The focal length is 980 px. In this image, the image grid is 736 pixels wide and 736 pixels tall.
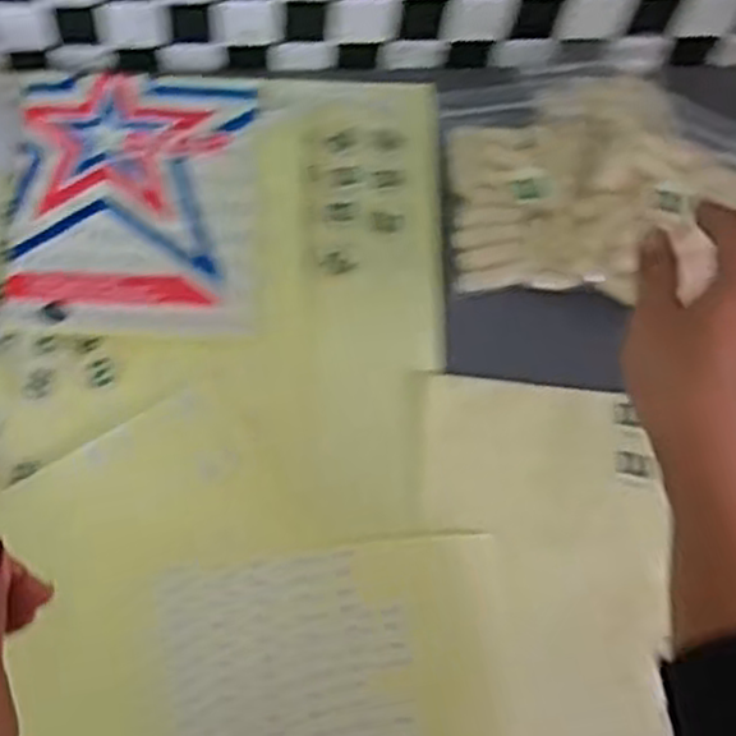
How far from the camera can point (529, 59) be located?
28.03 inches

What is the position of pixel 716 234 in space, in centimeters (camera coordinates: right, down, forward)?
(17.4, -6.7, 54.2)

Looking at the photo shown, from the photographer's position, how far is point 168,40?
0.66 m

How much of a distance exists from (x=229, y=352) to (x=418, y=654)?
0.684ft

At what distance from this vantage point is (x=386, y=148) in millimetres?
669

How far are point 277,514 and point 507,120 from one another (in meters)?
0.30

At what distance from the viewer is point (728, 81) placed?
0.74m

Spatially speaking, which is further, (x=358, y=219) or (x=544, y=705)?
(x=358, y=219)

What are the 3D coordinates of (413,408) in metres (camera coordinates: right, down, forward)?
(0.025, 0.025, 0.598)

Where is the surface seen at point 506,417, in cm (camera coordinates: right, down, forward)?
(7.9, 3.0, 59.5)

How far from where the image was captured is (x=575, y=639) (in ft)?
1.83

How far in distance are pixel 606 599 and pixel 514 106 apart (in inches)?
12.61

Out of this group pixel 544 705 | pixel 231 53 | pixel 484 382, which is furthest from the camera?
pixel 231 53

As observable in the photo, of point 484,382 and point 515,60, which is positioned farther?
point 515,60

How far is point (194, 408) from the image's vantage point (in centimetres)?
58.1

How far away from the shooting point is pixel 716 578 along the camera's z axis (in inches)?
18.36

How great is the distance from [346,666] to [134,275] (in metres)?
0.27

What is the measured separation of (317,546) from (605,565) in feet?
0.52

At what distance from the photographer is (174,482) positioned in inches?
22.29

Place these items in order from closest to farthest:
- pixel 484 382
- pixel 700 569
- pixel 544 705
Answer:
pixel 700 569 < pixel 544 705 < pixel 484 382

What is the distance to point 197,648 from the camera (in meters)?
0.53

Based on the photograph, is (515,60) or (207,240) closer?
(207,240)

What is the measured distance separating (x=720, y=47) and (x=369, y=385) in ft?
1.11
